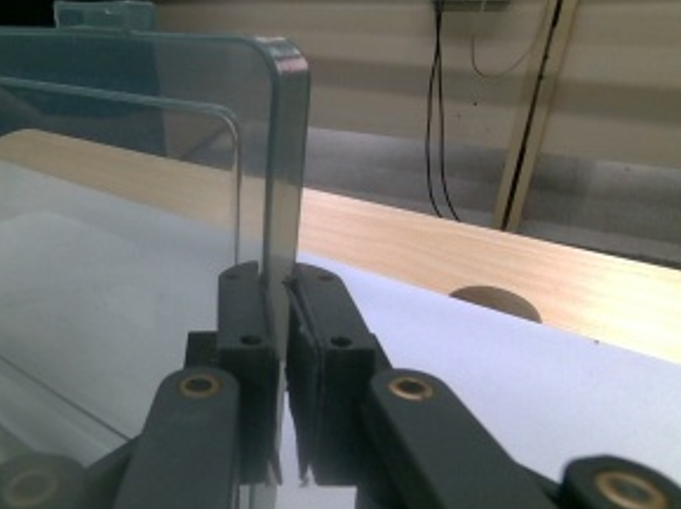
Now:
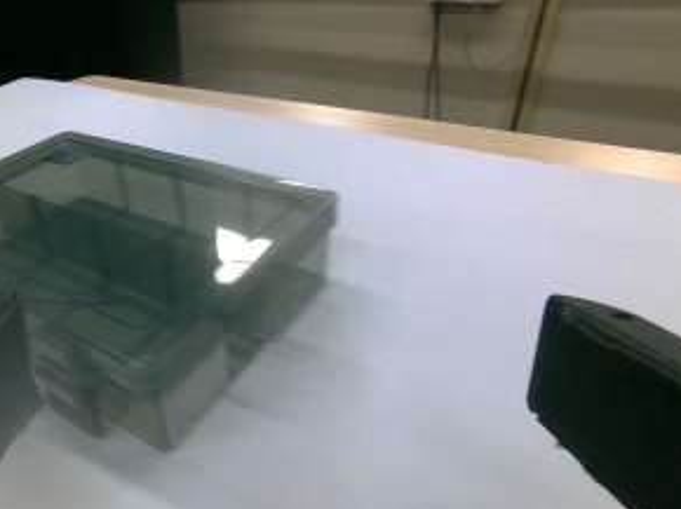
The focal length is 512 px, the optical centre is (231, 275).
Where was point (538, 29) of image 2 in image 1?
[553, 27]
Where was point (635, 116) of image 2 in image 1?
[664, 121]
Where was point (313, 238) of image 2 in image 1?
out of view
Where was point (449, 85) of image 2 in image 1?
[454, 89]
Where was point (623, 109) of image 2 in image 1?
[650, 113]
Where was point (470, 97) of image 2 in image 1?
[477, 103]
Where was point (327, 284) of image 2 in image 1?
out of view
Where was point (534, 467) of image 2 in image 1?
out of view
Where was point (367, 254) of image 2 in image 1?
out of view
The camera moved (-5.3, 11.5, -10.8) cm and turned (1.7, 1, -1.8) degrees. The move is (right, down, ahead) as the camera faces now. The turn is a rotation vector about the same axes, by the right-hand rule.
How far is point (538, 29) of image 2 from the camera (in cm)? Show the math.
Same point in image 1: (553, 27)
Lens distortion: small
Without the rotation = (553, 27) rotated by (-1.7, -1, 1.8) degrees = (544, 58)
Shift in y = 58 - 29 = 29 px
Pixels from centre = 58 - 275 = -217 px
Depth = (focal length * move down - pixels from centre * move ahead) / shift = (512 * 11.5 - (-217) * (-10.8)) / 29 = (5888 - 2343.6) / 29 = 3544.4 / 29 = 122.2 cm
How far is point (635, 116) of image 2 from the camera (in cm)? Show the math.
Same point in image 1: (664, 121)
Lens distortion: small
Without the rotation = (664, 121) rotated by (-1.7, -1, 1.8) degrees = (650, 153)
Shift in y = 153 - 116 = 37 px
Pixels from centre = 153 - 275 = -122 px
Depth = (focal length * move down - pixels from centre * move ahead) / shift = (512 * 11.5 - (-122) * (-10.8)) / 37 = (5888 - 1317.6) / 37 = 4570.4 / 37 = 123.5 cm
